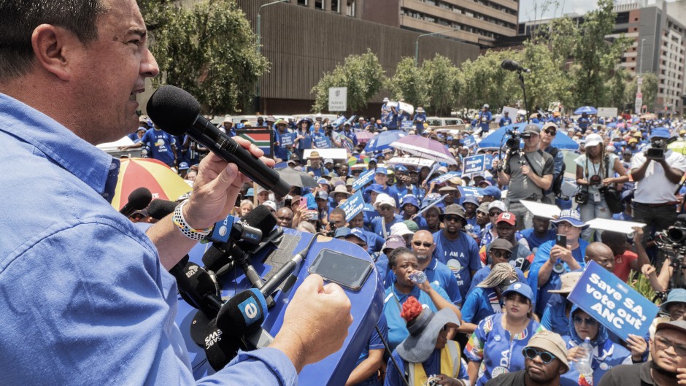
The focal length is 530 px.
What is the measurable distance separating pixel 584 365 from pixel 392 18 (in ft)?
215

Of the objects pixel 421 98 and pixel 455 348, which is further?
pixel 421 98

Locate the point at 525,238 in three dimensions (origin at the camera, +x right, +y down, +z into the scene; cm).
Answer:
(240, 60, 706)

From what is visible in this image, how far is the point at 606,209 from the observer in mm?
8453

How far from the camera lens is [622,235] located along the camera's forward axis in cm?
643

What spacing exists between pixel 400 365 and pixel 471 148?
567 inches

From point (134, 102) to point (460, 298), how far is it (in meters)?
5.02

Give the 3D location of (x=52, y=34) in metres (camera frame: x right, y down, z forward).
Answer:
(-0.56, -0.31, 1.04)

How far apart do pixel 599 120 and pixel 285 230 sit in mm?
38541

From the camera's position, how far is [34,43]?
1021 mm

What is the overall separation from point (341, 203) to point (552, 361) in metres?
4.65

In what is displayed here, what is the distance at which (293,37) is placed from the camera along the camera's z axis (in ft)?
141

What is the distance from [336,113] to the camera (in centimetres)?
3828

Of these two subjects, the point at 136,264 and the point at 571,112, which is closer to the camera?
the point at 136,264

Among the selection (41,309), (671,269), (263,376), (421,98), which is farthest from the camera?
(421,98)

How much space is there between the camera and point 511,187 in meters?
8.23

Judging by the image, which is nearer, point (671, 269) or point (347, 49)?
point (671, 269)

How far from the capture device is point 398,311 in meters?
4.60

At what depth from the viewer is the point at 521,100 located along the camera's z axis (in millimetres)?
41312

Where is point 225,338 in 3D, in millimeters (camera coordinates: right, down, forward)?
(-366, 454, 1661)

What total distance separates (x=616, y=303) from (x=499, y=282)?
3.65ft

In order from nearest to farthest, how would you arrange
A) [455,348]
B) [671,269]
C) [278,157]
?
[455,348], [671,269], [278,157]

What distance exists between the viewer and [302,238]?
2260 millimetres
